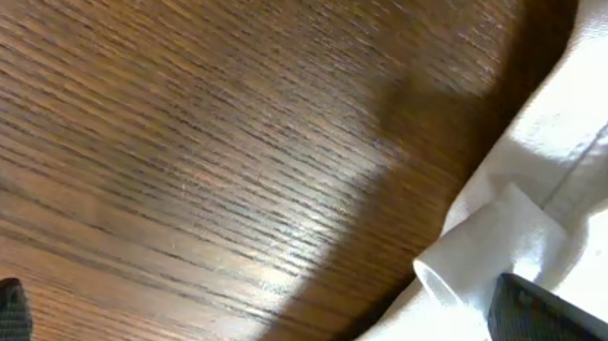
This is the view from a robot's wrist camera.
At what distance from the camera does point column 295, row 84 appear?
9.7cm

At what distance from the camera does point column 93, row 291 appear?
11.8cm

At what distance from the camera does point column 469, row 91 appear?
10.5cm

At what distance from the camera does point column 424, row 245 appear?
12.8cm

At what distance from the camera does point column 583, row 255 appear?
12.8cm

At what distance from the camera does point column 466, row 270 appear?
10.9cm

